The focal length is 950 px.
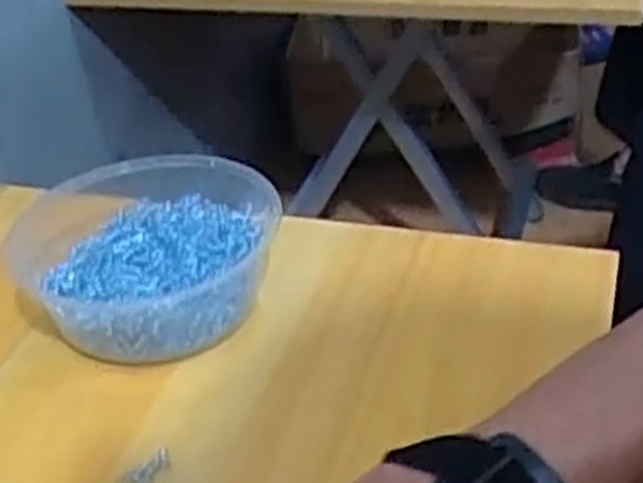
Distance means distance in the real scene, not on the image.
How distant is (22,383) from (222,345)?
107 mm

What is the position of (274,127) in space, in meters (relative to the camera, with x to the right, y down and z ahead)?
(-0.079, -0.191, 1.591)

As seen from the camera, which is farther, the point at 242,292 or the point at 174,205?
the point at 174,205

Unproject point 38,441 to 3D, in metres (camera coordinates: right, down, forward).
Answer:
(-0.135, 0.095, 0.454)

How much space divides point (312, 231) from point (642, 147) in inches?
15.18

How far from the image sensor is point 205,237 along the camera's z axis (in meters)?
0.541

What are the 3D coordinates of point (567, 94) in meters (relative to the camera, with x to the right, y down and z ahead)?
(0.405, -0.242, 1.592)

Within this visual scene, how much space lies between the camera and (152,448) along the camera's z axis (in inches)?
17.43

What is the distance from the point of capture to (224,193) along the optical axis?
56.8cm

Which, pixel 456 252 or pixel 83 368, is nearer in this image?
pixel 83 368

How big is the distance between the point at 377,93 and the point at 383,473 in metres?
0.921

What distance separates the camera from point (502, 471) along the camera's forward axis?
305mm

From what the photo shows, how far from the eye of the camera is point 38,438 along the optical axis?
0.455 meters

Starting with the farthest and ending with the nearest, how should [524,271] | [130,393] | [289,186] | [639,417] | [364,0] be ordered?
[289,186], [364,0], [524,271], [130,393], [639,417]

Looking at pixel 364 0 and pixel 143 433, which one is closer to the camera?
pixel 143 433

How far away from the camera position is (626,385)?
335mm

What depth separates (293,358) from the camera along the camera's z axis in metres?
0.498

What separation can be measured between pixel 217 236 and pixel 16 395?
0.137 metres

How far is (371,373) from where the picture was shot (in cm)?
48.2

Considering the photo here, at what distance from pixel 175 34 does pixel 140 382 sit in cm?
96.0

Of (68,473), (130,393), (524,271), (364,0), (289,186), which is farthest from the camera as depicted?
(289,186)

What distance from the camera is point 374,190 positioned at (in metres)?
1.570

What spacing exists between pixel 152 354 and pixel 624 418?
0.252 m
